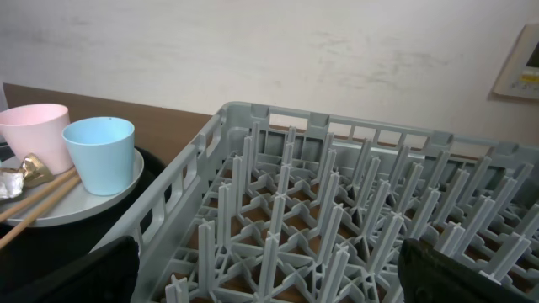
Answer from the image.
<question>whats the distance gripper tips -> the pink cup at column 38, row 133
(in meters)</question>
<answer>0.387m</answer>
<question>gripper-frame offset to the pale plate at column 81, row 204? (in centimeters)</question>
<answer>23.4cm to the left, 13.2cm down, 20.7cm forward</answer>
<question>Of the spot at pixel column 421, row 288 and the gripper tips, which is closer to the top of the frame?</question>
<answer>the gripper tips</answer>
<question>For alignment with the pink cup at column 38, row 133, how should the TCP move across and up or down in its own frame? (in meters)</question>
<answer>0.292m to the left, 0.052m down</answer>
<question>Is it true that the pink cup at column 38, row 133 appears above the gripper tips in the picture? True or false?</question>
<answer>true</answer>
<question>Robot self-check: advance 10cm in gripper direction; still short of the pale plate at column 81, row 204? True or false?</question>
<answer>true</answer>
